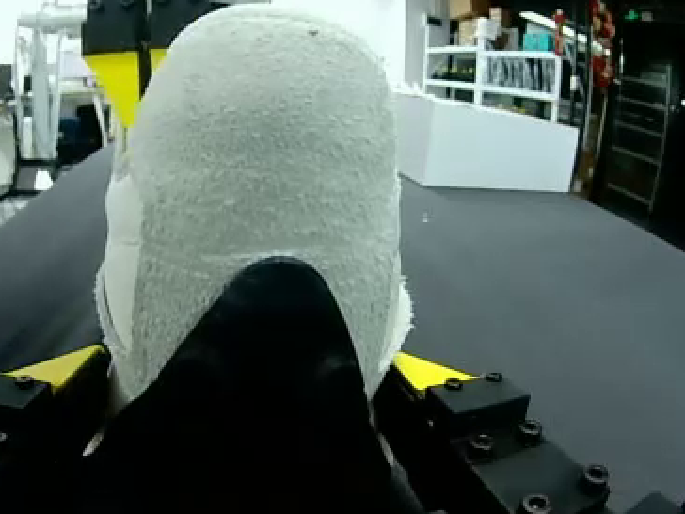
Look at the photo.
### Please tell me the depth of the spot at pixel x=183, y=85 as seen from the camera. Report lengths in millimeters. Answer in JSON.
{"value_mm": 67}

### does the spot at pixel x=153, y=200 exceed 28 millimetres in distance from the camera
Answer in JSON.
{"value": true}

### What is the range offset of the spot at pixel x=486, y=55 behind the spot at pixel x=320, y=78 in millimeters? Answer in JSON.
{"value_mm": 3477}

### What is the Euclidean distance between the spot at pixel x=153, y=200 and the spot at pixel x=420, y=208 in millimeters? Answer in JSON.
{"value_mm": 329}

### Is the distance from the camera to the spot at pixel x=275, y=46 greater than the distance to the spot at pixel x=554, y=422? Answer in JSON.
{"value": false}

